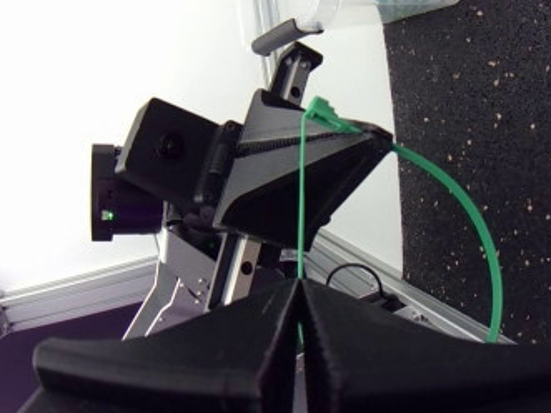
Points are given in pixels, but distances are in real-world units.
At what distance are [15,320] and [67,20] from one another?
634 mm

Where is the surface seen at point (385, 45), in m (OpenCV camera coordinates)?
(0.138, -0.205, 0.437)

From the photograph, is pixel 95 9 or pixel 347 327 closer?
pixel 347 327

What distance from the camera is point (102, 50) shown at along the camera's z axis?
2.127 feet

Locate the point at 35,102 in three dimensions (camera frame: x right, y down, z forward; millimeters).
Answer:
(-479, -197, 622)

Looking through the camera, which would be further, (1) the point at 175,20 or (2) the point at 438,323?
(1) the point at 175,20

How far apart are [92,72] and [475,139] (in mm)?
674

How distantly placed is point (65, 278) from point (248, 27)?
0.643 meters

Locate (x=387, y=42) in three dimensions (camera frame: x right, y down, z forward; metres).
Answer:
(0.136, -0.202, 0.422)

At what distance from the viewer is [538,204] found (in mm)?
283

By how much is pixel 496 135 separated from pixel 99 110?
680 mm

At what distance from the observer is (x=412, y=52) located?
387 millimetres

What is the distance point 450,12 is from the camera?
315 millimetres

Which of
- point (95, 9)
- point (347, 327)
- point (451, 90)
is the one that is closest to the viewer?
point (347, 327)

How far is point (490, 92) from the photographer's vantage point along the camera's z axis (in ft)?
0.996

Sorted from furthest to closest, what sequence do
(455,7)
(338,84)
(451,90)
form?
(338,84) > (451,90) > (455,7)

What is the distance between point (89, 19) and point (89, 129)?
22.2 cm

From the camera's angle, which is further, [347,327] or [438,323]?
[438,323]

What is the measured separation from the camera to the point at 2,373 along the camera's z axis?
2.458ft

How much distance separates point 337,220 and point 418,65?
371mm

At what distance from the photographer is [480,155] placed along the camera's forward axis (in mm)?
338

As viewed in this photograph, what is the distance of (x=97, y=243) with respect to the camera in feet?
2.402

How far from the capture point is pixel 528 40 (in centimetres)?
24.5
